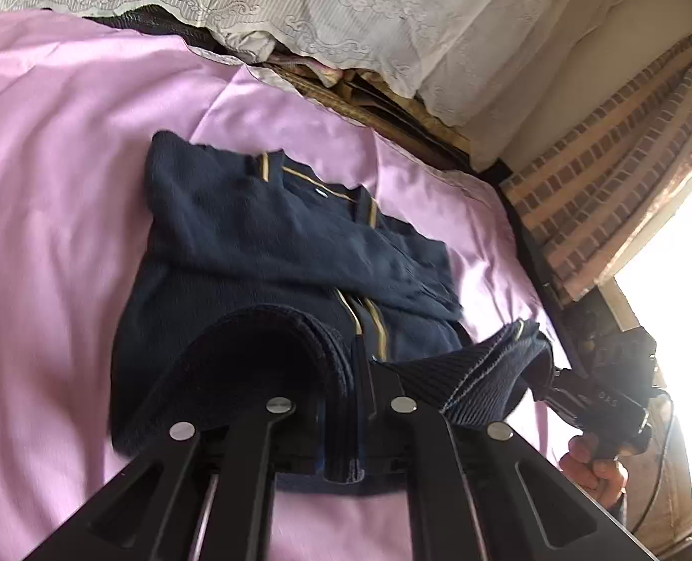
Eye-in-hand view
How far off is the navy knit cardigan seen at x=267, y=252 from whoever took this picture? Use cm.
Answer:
Its depth is about 20.7 cm.
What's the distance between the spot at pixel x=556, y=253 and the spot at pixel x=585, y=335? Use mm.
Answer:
roughly 264 mm
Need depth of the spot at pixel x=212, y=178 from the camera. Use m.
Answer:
It's roughly 0.223 m from the lens.
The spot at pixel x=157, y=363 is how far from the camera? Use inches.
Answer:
Close to 5.0 in.
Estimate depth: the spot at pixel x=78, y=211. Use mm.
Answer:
About 138 mm.
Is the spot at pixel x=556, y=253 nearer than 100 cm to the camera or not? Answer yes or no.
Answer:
yes
